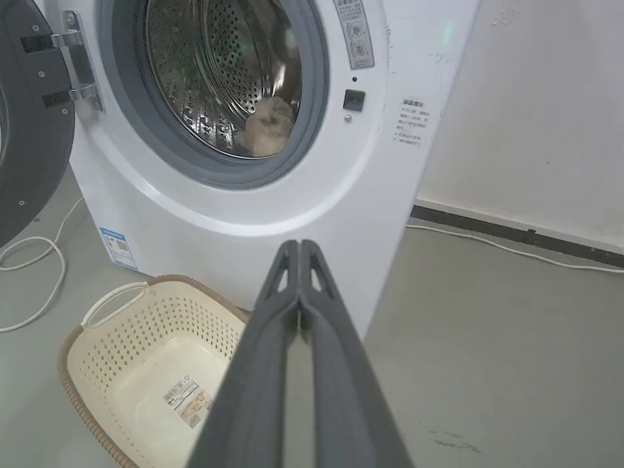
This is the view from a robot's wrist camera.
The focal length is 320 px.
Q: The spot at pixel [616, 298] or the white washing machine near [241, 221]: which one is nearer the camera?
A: the white washing machine near [241, 221]
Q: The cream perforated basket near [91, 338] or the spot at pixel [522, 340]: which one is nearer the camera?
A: the cream perforated basket near [91, 338]
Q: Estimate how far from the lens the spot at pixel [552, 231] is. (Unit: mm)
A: 921 millimetres
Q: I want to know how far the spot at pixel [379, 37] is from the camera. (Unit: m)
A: 0.319 metres
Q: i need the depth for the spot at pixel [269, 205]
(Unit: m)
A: 0.497 metres
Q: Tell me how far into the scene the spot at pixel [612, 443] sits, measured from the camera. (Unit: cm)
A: 55.7 centimetres
